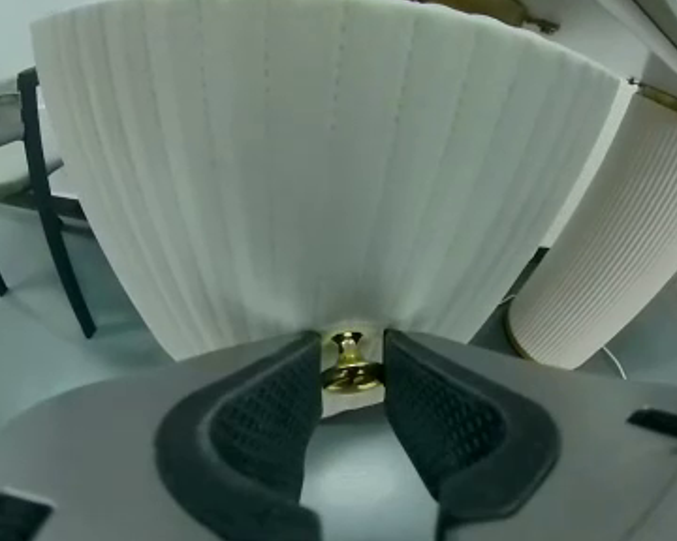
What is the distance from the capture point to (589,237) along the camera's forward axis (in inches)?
20.54

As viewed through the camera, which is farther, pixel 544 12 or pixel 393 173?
pixel 544 12

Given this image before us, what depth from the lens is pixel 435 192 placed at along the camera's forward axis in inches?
3.10

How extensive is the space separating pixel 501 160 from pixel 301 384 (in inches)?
3.87

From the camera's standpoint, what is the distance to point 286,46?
1.81 inches

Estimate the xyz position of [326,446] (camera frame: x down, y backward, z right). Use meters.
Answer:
(0.369, -0.581, -0.026)

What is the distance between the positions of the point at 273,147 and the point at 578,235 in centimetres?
76.5

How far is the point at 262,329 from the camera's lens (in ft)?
0.36

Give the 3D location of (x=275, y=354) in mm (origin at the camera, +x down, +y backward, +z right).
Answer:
(27, -92, -20)

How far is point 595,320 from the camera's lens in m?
0.56

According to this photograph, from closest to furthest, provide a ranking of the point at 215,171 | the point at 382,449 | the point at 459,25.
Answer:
the point at 459,25 < the point at 215,171 < the point at 382,449

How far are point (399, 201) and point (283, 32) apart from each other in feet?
0.18

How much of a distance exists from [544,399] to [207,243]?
0.10 metres

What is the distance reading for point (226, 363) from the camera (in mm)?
82

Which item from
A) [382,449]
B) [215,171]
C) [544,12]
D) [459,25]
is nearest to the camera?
[459,25]

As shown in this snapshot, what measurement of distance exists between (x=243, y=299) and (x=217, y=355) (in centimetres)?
2.4

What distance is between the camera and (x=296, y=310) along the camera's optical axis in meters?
0.10

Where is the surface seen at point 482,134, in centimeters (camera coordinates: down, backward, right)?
(-3.6, -6.7, 4.1)

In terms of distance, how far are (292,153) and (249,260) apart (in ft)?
0.13

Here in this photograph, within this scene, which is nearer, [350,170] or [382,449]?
[350,170]

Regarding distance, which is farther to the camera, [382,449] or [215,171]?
[382,449]

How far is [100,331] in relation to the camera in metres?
0.71

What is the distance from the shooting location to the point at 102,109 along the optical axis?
2.21 inches
